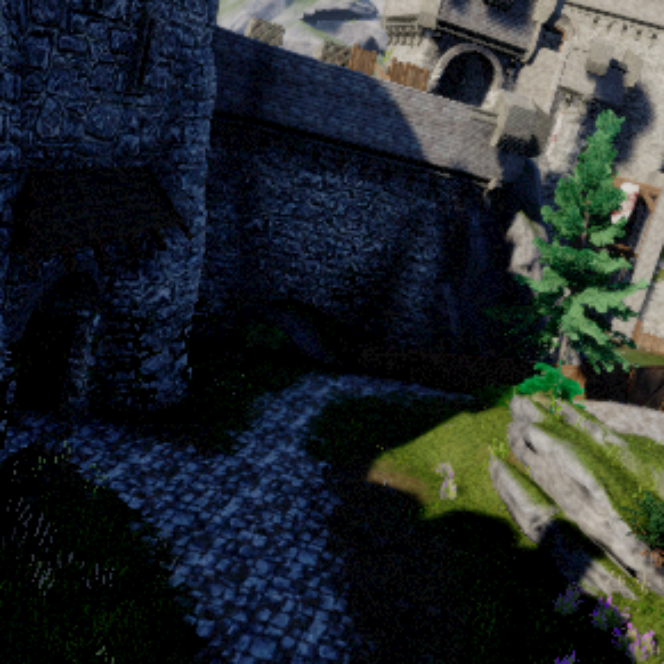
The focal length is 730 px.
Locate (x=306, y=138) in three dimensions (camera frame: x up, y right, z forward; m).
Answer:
(7.26, -0.82, 26.60)

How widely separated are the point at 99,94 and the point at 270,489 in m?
9.67

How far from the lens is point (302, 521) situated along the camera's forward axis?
1712 centimetres

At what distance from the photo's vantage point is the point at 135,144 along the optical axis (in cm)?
1752

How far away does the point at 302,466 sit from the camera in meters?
19.5

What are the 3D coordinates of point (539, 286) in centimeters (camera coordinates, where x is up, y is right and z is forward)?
(171, 754, 2551)

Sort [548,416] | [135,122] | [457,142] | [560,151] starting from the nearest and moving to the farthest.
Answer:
[135,122]
[548,416]
[457,142]
[560,151]

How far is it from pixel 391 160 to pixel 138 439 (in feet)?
47.5

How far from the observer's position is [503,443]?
20798mm

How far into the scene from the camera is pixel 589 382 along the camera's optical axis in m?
26.5

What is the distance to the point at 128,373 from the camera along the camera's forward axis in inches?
790

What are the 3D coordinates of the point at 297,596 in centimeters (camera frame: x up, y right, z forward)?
(-492, -54, 1461)

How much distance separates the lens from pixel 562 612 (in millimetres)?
15368

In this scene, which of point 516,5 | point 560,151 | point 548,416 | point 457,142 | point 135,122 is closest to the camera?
point 135,122

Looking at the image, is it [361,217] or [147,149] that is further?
[361,217]

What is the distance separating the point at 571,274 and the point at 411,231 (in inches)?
262

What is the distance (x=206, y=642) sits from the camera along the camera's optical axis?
43.2 ft

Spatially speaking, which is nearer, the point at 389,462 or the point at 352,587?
the point at 352,587

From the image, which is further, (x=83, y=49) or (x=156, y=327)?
(x=156, y=327)

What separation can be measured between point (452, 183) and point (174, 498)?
1768 centimetres

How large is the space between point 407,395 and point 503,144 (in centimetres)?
1088

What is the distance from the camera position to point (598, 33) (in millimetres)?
46291

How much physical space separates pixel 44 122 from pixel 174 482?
8.35 m
